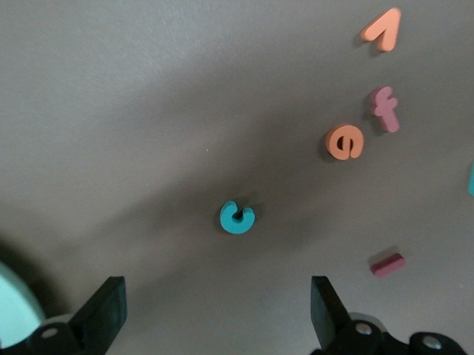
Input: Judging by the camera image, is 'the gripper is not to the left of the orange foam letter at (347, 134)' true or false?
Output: False
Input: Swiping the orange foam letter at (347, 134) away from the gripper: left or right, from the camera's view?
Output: Right
